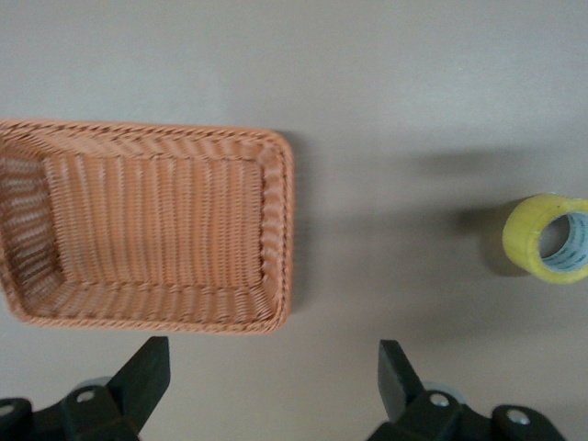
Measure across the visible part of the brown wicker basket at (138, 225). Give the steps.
Actual size: about 24.5 cm
Edges: (140, 328), (148, 125)
Size in pixels = sqrt((148 - 140)^2 + (328 - 125)^2) = 203 px
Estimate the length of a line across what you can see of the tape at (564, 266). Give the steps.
Actual size: about 11.1 cm
Edges: (545, 194), (545, 280)
Size in pixels = 280 - 194 = 86 px
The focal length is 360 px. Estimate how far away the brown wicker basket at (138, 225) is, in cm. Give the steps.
Depth = focal length * actual size / size in pixels = 360 * 24.5 / 203 = 43.4 cm
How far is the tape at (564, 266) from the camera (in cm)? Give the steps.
Depth = focal length * actual size / size in pixels = 360 * 11.1 / 86 = 46.5 cm
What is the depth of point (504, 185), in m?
0.47
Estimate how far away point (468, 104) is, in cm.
44.3
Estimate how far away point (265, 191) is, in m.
0.45
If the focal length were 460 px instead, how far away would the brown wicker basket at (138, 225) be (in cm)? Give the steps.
Depth = focal length * actual size / size in pixels = 460 * 24.5 / 203 = 55.5 cm
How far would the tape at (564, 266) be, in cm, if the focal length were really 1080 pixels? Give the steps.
Depth = focal length * actual size / size in pixels = 1080 * 11.1 / 86 = 139.4 cm
